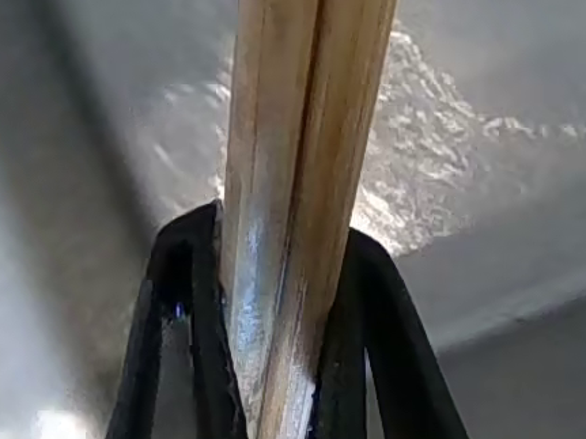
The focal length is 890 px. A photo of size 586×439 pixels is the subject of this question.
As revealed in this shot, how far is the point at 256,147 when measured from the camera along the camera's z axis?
0.346ft

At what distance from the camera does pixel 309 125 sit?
10.3 cm

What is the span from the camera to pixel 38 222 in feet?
0.76

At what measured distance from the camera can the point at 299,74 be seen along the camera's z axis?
99mm

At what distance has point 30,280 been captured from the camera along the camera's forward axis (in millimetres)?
222

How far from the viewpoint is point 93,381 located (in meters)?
0.23

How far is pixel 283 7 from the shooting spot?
94 mm

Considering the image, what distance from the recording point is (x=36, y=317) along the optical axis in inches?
8.70

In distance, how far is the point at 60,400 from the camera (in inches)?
8.73

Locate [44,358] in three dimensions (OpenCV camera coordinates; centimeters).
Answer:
(-6.4, 3.6, 22.1)
